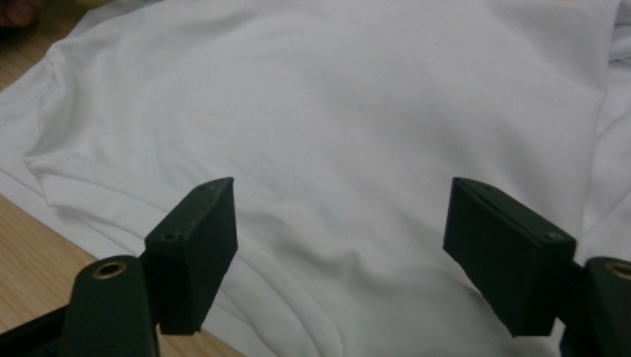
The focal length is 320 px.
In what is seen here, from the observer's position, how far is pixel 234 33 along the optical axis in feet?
0.632

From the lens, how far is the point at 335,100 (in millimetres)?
158

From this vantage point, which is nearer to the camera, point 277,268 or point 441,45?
point 277,268

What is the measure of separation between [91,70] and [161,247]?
16.8 centimetres

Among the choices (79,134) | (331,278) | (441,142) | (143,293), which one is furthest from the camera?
(79,134)

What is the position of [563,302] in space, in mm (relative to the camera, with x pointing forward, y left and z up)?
(63, -49, -25)

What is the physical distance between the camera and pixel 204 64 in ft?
0.591

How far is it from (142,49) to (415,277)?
7.58 inches

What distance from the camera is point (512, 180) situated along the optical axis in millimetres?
119

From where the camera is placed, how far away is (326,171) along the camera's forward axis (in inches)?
5.42

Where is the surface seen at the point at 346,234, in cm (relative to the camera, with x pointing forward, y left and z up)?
(12.3, -1.2, -2.1)

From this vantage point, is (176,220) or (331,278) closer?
(176,220)

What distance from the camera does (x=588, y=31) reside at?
15.6 centimetres

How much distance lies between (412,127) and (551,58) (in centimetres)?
8.3

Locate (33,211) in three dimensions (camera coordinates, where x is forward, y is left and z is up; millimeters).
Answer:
(143, 125, -15)

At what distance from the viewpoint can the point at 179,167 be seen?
0.146m

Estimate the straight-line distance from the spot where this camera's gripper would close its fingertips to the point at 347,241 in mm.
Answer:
20

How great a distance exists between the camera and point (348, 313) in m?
0.109

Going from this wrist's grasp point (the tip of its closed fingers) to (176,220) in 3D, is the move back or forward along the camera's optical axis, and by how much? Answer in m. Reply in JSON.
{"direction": "back", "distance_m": 0.040}

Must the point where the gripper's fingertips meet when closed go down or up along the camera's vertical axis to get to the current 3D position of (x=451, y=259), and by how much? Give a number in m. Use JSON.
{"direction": "down", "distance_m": 0.018}

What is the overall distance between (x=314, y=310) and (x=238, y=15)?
0.180 meters

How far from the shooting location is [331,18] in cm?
19.2

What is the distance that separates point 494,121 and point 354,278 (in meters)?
0.092

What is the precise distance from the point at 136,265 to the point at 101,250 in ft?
0.276

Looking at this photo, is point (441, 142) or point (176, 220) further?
point (441, 142)

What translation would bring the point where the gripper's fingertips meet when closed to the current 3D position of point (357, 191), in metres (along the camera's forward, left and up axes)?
(0.020, -0.009, 0.001)

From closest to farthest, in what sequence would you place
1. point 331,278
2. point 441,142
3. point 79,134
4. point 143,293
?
point 143,293 → point 331,278 → point 441,142 → point 79,134
